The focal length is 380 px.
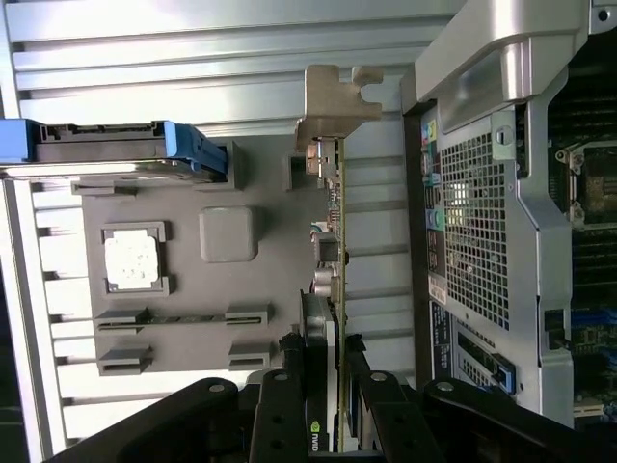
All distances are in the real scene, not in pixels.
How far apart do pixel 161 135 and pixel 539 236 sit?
0.186 m

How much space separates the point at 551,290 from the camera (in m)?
0.179

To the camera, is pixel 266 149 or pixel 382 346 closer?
pixel 266 149

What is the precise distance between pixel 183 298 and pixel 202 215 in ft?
0.552

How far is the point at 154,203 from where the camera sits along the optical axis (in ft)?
1.083

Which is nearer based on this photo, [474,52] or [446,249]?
[474,52]

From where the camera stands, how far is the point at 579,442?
0.078 metres

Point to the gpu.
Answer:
(337, 241)

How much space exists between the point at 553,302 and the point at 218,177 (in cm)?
22.6

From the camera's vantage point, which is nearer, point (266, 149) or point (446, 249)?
point (446, 249)

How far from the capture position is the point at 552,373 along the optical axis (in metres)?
0.183

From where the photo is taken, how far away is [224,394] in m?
0.097

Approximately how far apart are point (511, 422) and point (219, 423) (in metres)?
0.071

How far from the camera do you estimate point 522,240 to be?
19.0 centimetres

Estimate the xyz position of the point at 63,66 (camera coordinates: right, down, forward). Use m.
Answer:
(-0.214, -0.149, 0.329)

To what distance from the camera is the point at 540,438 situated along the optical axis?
0.262 feet

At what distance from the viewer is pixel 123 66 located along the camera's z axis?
0.329 m

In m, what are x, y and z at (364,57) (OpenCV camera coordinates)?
(0.050, -0.157, 0.330)
